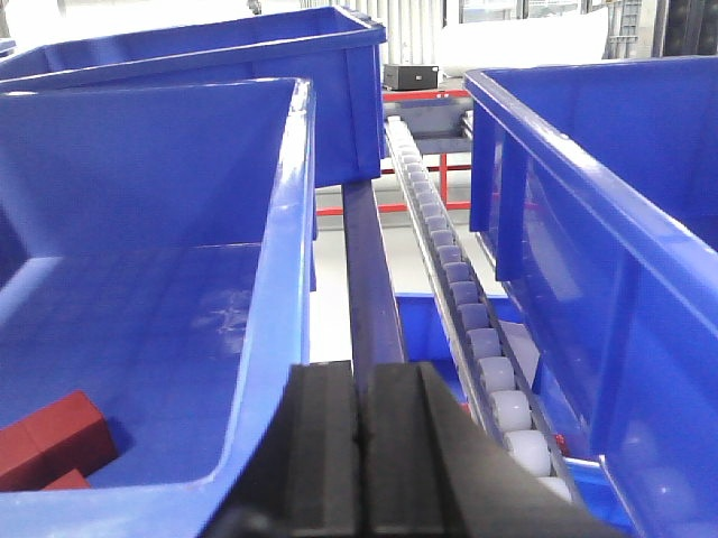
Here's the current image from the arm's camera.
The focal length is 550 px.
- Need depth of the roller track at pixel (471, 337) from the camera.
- 45.6 centimeters
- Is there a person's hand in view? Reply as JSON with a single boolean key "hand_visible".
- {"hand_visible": false}
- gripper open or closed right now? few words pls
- looks closed
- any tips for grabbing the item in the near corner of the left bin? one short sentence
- Come in from above with the jaws open and stay clear of the bin walls.
